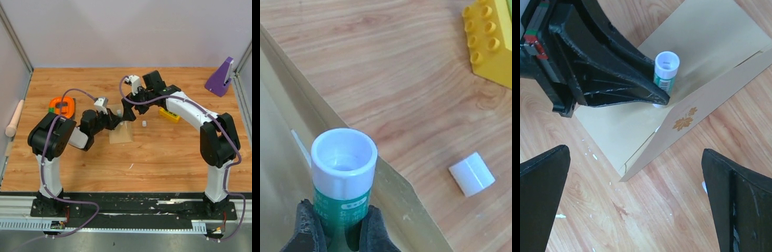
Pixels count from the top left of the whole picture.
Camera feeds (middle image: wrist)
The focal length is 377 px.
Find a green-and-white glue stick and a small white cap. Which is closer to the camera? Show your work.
Green-and-white glue stick: pixel (343, 186), depth ≈ 10.8 cm
Small white cap: pixel (473, 174), depth ≈ 22.0 cm
Compare the depths: 10.8 < 22.0
Answer: green-and-white glue stick
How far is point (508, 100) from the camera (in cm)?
29.8
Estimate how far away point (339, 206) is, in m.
0.115
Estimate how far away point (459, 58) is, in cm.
28.6
